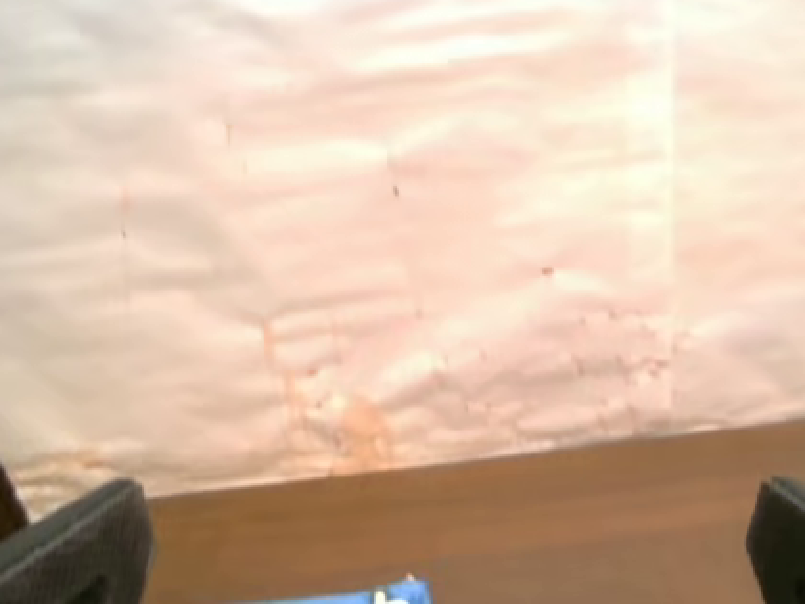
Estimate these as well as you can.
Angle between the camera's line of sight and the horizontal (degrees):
28 deg
